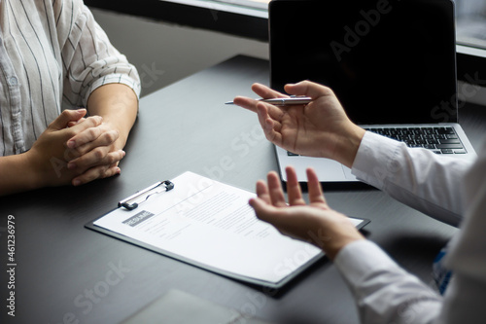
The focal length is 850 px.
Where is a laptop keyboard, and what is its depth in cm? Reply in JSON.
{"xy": [423, 138], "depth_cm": 133.3}
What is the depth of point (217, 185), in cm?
122.8
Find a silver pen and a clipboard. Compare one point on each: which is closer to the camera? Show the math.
Silver pen: at (284, 101), depth: about 125.6 cm
Clipboard: at (210, 230), depth: about 111.8 cm
Compare the depths: 111.8 < 125.6
Closer to the camera: clipboard
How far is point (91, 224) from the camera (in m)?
1.144
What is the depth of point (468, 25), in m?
1.607
